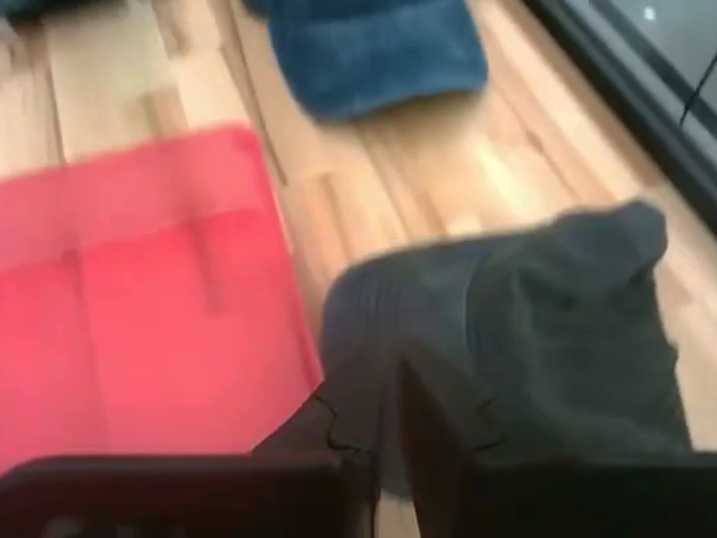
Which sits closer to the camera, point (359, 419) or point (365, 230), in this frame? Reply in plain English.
Point (359, 419) sits closer.
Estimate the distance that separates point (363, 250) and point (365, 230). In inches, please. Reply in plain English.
Roughly 0.6 inches.
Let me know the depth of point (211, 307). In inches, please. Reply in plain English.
It's about 11.9 inches away.
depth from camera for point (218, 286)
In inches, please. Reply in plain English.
About 12.1 inches.
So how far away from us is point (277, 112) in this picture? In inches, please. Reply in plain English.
14.6 inches, roughly.
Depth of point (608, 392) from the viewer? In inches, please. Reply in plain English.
Point (608, 392) sits about 10.9 inches away.
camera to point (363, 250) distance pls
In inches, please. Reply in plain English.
About 12.6 inches.
